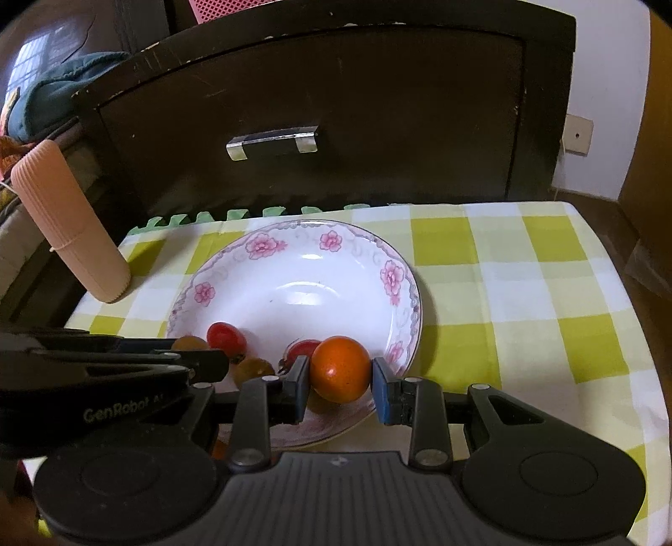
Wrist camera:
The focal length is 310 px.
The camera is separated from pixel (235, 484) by 5 centimetres.
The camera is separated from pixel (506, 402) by 8 centimetres.
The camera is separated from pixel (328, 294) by 24 centimetres.
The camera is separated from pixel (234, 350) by 20 centimetres.
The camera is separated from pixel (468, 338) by 20 centimetres.
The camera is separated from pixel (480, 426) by 7 centimetres.
